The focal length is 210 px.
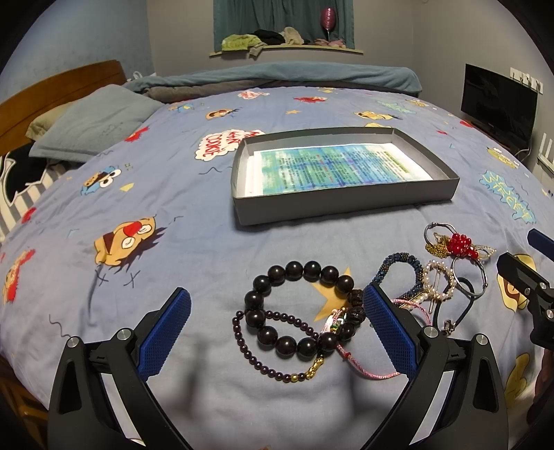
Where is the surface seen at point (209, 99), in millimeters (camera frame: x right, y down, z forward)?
(-313, -601, 827)

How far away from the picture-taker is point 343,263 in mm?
180

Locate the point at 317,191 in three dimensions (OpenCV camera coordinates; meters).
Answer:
(0.040, -0.036, 0.203)

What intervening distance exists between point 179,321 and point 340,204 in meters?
0.18

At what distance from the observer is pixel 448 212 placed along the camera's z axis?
0.21 metres

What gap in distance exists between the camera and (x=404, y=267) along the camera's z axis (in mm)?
168

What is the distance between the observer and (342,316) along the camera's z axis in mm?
145

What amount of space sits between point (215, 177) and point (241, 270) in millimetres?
183

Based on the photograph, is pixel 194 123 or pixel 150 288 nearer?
pixel 150 288

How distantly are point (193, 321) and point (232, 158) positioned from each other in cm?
28.2

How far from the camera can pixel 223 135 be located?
44.1cm

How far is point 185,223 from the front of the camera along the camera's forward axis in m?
0.23

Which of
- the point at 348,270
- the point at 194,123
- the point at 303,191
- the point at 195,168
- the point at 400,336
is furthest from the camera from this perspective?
the point at 194,123

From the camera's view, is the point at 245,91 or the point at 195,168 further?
the point at 245,91

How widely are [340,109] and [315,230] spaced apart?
542 millimetres

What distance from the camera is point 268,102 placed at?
2.236 ft

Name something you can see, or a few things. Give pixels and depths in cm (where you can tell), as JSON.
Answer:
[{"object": "dark bead bracelet", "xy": [301, 307]}, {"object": "bed", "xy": [173, 242], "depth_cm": 20.9}]

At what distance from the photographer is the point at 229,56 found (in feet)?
5.36
